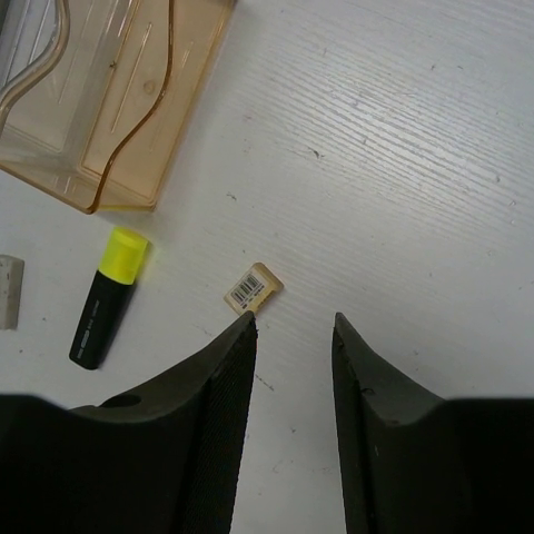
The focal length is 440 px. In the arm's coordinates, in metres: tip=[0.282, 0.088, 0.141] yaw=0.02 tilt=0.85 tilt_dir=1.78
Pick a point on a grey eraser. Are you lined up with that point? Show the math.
Grey eraser: pixel (6, 269)
Where the gripper would land if lowered vertically: (345, 288)
Offset right in the picture ≈ -0.251 m
Offset up in the picture ≈ 0.008 m
Picture right, in the arm's axes = (cos(yaw), sin(yaw)) = (cos(0.02), sin(0.02)) = (1.000, 0.020)
Picture up, in the arm's axes = (-sin(yaw), cos(yaw)) = (-0.020, 1.000)
Move = offset right × picture right + offset up × picture up = -0.251 × (1.000, 0.020) + 0.008 × (-0.020, 1.000) = (-0.251, 0.003) m
New position = tip + move = (0.282, 0.088) + (-0.251, 0.003) = (0.031, 0.091) m
Length of the move = √((-0.251)² + 0.003²) = 0.251 m
Lined up (within 0.02 m)? 0.251 ≥ 0.02, so no
